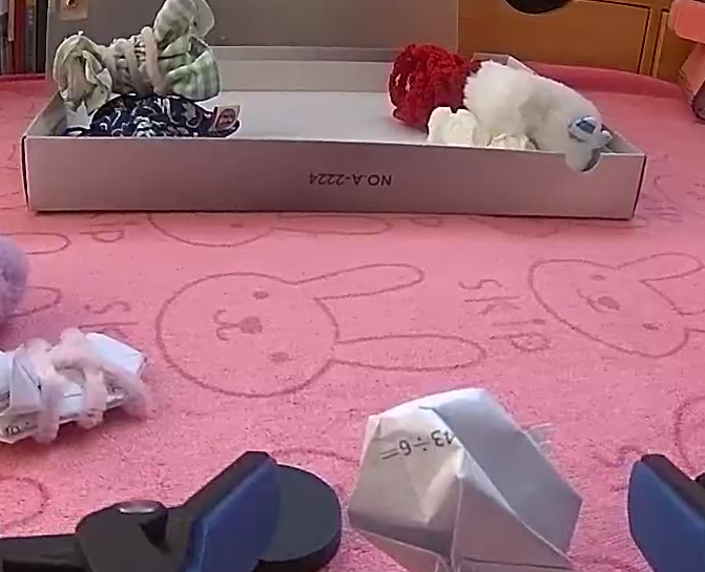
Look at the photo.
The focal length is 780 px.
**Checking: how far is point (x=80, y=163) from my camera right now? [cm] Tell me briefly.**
The camera sees point (x=80, y=163) at a depth of 32.5 centimetres.

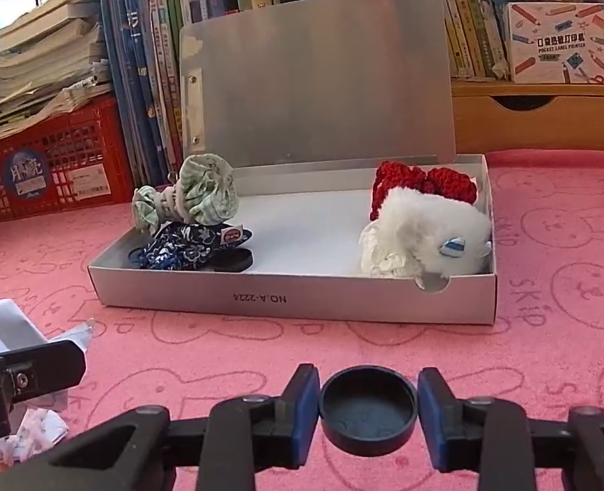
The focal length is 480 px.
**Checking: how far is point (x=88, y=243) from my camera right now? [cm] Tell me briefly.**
The camera sees point (x=88, y=243) at a depth of 49.7 centimetres.

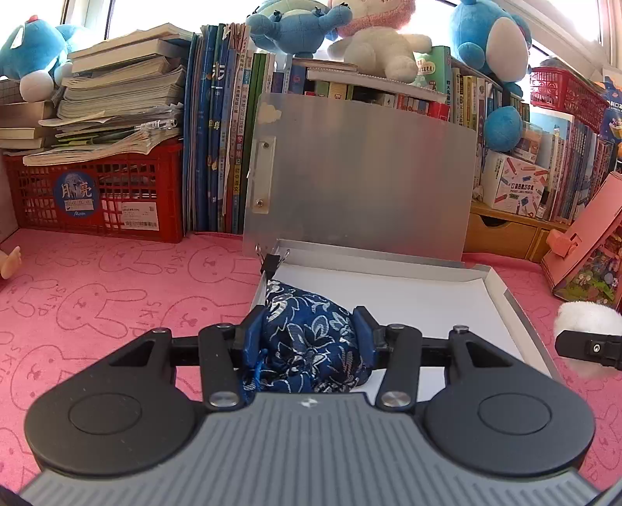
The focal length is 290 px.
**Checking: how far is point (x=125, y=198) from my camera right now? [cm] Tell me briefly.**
The camera sees point (x=125, y=198) at a depth of 33.8 centimetres.

